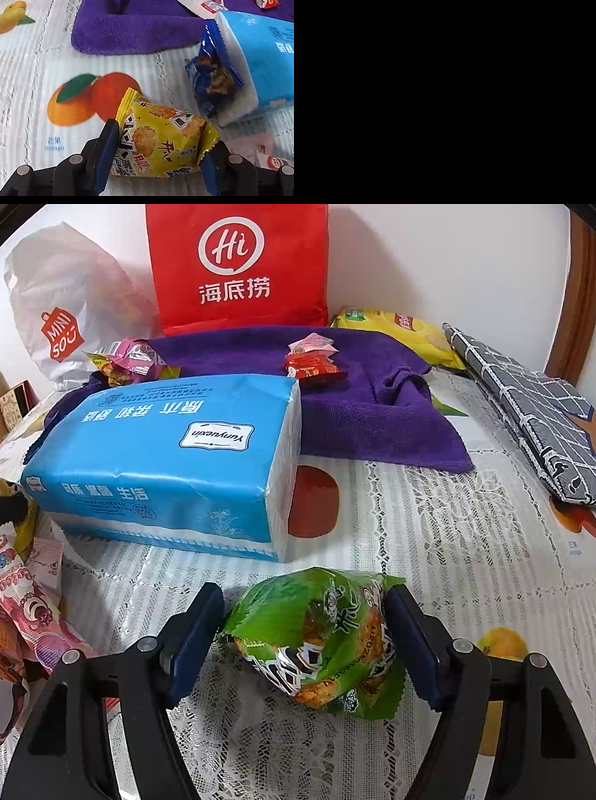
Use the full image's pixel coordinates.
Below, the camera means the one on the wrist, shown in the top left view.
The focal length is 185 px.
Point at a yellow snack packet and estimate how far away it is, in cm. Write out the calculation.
Pixel: (161, 145)
Edges: (120, 130), (199, 144)
Span in the image = sqrt((199 - 120)^2 + (144 - 130)^2) = 80 px
True span: about 4.7 cm
Distance = focal length * true span / span in the image = 185 * 4.7 / 80 = 10.9 cm
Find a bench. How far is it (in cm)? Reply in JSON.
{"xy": [8, 78], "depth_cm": 14.3}
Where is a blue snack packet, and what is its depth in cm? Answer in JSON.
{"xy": [213, 76], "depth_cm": 12.9}
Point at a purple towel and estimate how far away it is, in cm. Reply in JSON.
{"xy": [128, 24], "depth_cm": 14.9}
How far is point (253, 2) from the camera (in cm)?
25.9
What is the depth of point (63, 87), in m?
0.15
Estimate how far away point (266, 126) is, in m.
0.15
